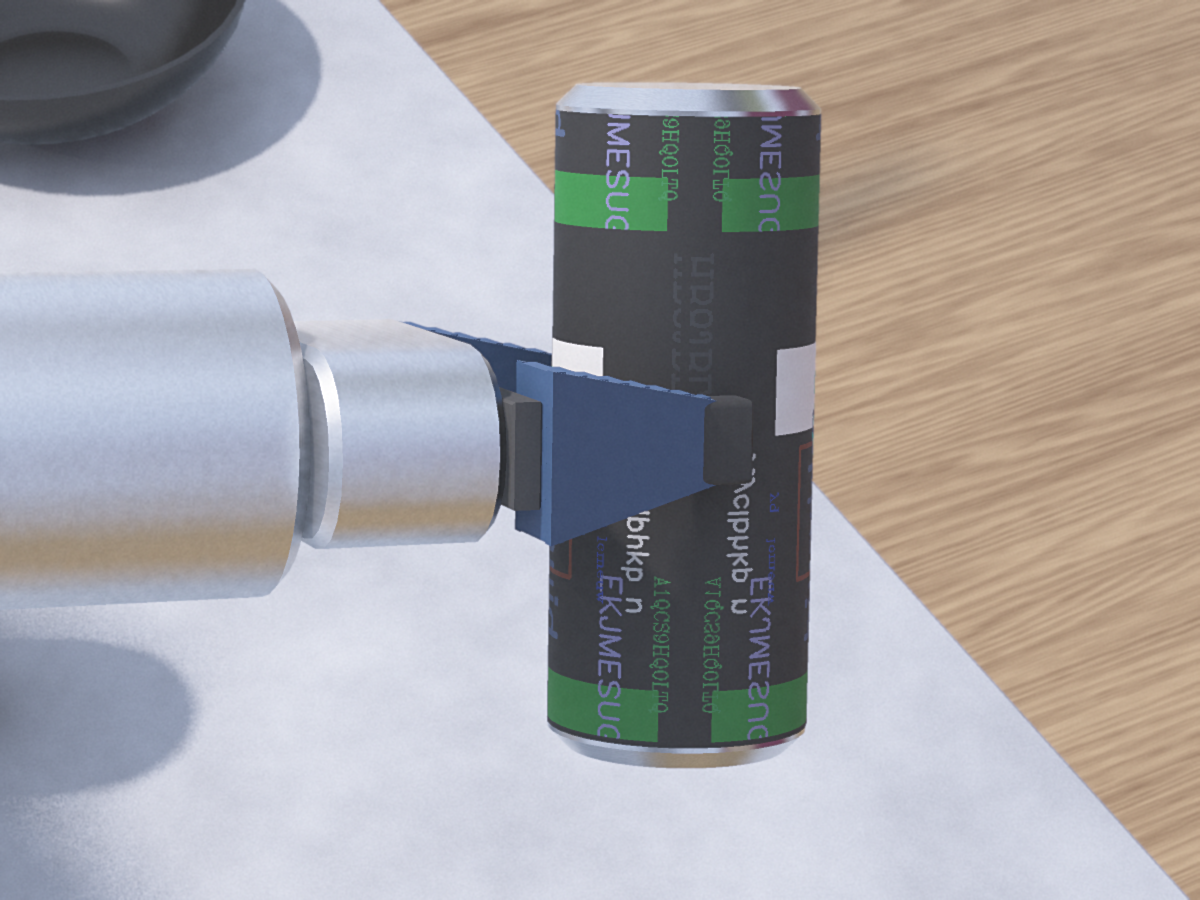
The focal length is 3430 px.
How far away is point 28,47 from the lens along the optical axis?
1335 mm

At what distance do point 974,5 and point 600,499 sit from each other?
227.7cm

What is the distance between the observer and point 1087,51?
9.232 feet

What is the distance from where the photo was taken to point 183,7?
1.335 metres

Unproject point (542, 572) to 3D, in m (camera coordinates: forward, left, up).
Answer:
(1.113, 0.019, -0.040)

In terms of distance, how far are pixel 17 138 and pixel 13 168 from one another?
0.081 feet

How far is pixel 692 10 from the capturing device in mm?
2851

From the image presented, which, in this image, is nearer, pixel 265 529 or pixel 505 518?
pixel 265 529

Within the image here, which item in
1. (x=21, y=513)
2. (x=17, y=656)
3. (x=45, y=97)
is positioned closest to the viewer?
(x=21, y=513)

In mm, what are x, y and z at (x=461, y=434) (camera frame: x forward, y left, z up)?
(632, 26, 3)

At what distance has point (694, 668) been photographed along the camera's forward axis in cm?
67.4

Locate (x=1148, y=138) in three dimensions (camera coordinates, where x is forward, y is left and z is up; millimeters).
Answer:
(2720, -435, 247)

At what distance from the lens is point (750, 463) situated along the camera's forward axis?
66.0cm

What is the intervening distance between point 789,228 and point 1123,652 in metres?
1.632

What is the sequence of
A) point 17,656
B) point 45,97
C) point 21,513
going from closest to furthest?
point 21,513, point 17,656, point 45,97

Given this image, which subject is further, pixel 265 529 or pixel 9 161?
pixel 9 161

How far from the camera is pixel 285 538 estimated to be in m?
0.639

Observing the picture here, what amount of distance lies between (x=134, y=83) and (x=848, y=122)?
5.044 feet

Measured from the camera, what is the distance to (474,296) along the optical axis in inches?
48.21

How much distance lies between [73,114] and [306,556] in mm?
222

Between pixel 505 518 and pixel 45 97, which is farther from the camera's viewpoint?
pixel 45 97

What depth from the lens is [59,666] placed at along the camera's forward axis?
1075 mm

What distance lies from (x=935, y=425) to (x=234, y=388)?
1837mm
